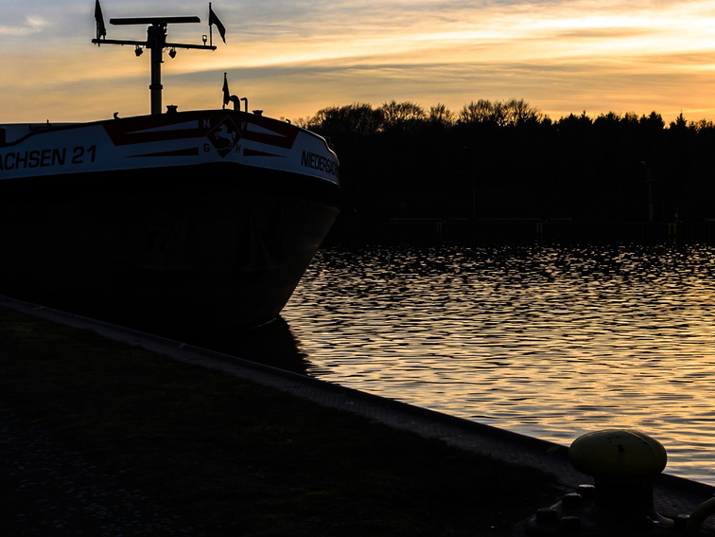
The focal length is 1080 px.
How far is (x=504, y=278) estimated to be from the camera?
42.7 m

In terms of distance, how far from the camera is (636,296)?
32857 millimetres

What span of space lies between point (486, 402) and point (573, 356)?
492 centimetres

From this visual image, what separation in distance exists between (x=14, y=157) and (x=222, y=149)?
517 centimetres

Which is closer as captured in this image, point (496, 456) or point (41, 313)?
point (496, 456)

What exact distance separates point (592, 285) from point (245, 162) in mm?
21135

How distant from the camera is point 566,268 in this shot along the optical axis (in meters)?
50.3

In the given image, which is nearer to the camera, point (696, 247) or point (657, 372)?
point (657, 372)

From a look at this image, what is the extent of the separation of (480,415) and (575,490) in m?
7.11

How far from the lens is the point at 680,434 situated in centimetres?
1221

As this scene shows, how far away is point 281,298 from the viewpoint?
975 inches

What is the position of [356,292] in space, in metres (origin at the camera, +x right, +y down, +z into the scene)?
(0.00, 0.79, 36.82)

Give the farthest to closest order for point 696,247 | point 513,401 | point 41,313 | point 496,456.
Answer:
point 696,247 → point 41,313 → point 513,401 → point 496,456

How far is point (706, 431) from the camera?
40.5 feet

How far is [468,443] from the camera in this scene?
8.35 meters

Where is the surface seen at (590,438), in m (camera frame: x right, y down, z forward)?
(1.31, 0.95, 6.01)

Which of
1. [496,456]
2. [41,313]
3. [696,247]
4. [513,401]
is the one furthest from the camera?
[696,247]

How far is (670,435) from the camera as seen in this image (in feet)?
39.9

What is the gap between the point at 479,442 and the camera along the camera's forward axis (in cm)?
841

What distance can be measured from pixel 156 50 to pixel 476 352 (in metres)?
12.8

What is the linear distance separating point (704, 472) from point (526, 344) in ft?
35.7

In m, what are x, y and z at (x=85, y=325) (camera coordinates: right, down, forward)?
(-4.18, 0.87, 17.59)
